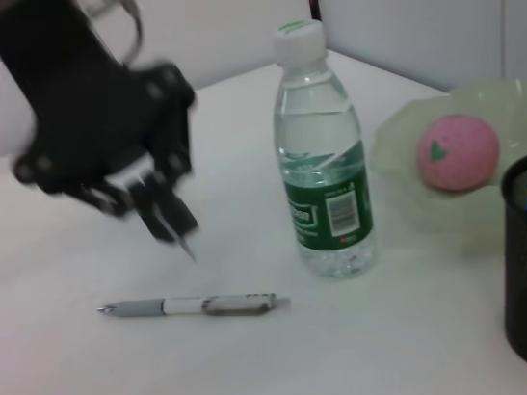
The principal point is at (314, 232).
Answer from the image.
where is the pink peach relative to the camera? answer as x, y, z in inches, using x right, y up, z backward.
4.6, 2.5, -18.6
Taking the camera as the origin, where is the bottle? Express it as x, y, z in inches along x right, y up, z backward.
0.2, 1.8, -14.9
